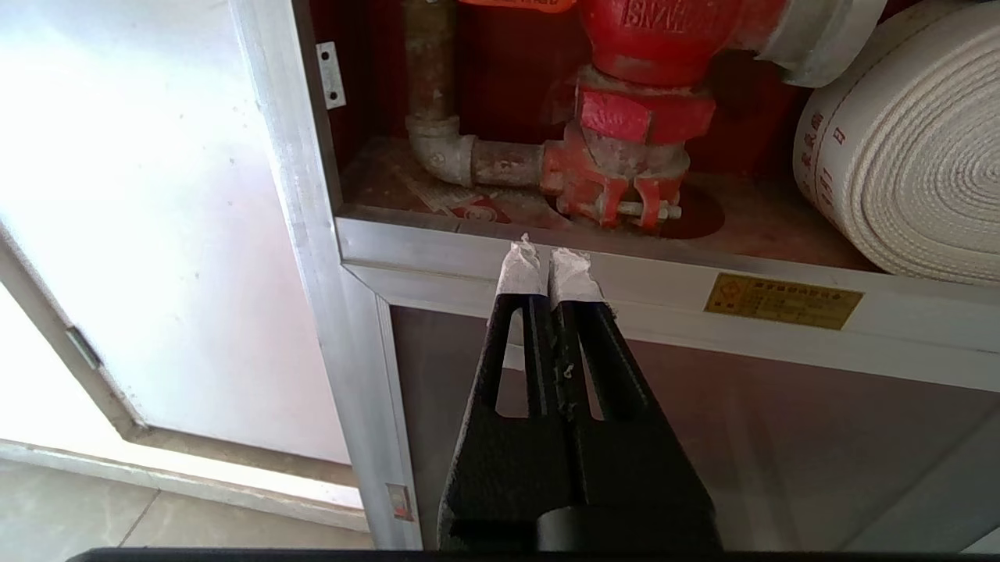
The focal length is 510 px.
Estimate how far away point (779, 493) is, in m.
0.46
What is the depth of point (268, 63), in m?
0.29
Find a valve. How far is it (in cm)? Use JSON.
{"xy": [648, 47], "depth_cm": 29.0}
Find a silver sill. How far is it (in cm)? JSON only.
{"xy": [437, 250], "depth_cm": 35.7}
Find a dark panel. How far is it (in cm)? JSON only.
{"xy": [782, 437], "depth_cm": 41.4}
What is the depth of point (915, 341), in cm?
33.0
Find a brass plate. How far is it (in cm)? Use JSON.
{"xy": [782, 300], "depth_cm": 32.9}
